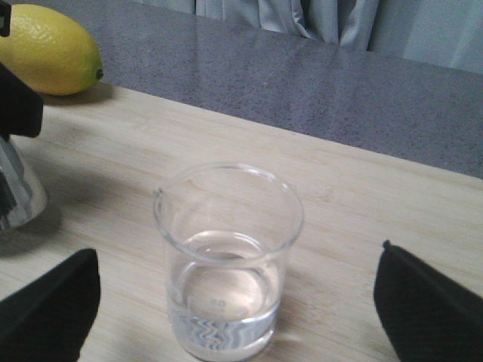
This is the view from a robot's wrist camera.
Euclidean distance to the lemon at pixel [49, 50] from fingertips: 234 millimetres
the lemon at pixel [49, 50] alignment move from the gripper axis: left 136 millimetres and up 59 millimetres
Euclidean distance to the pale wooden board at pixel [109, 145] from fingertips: 167 millimetres
